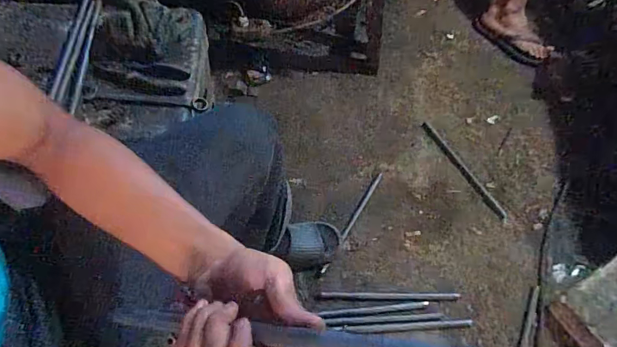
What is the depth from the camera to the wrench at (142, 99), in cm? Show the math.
Edges: (87, 93), (211, 107)
Real span across the line of sight ≈ 21.9 cm
Span in pixels = √((211 - 87)² + (107 - 93)²) = 125 px
Focal length ≈ 410 px
Depth = focal length × real span / span in pixels = 410 × 21.9 / 125 = 71.8 cm
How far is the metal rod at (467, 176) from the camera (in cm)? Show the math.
Edges: (423, 122), (506, 221)
Real span across the line of sight ≈ 36.5 cm
Span in pixels = √((506 - 423)² + (221 - 122)²) = 129 px
Depth = focal length × real span / span in pixels = 410 × 36.5 / 129 = 116.0 cm
